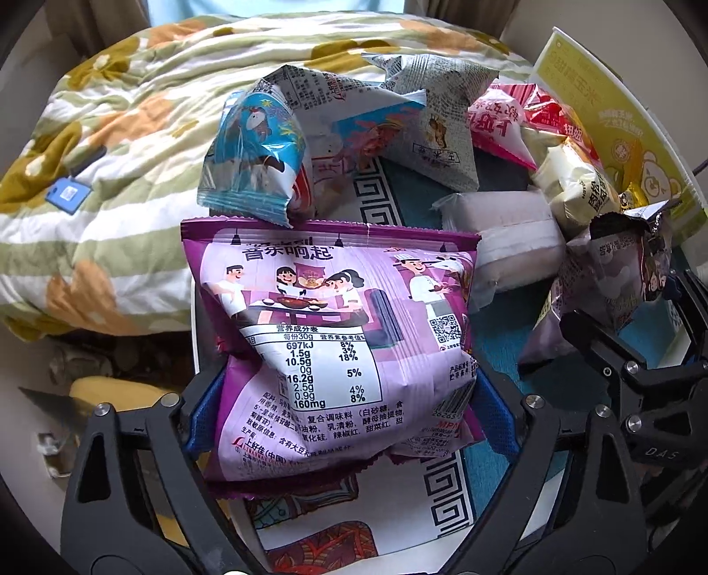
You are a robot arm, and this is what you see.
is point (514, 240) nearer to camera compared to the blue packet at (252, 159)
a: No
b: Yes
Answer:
a
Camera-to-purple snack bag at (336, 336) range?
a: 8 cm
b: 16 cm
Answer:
a
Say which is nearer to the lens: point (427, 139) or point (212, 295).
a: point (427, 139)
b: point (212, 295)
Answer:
b
